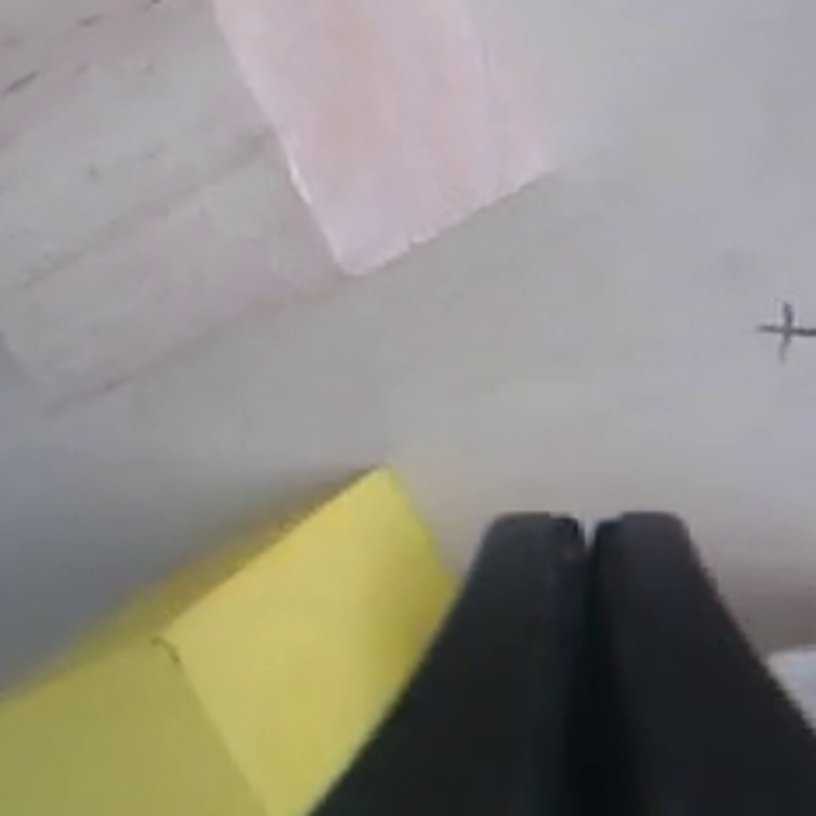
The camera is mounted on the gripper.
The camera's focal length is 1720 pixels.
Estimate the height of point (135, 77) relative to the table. 5.9 cm
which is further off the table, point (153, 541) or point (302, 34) Point (302, 34)
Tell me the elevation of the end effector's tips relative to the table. 13.4 cm
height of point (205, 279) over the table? 5.9 cm
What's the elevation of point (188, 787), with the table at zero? 6.2 cm
